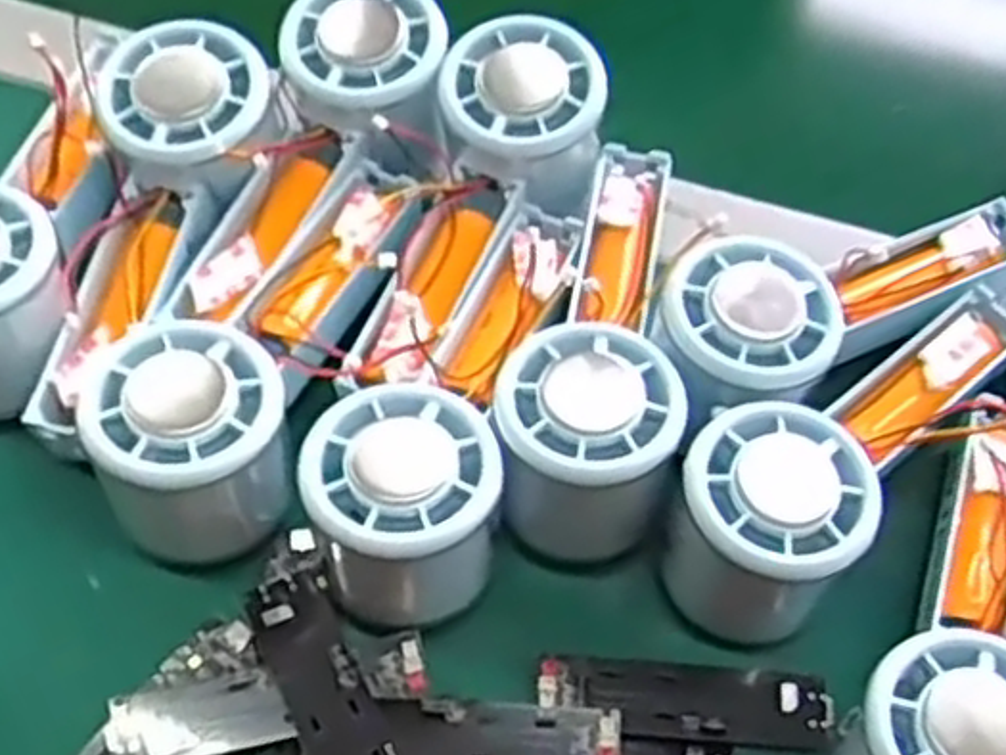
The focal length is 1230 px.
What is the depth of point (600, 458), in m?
0.362
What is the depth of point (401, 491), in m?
0.349
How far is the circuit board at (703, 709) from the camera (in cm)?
38.1
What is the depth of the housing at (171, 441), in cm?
38.1
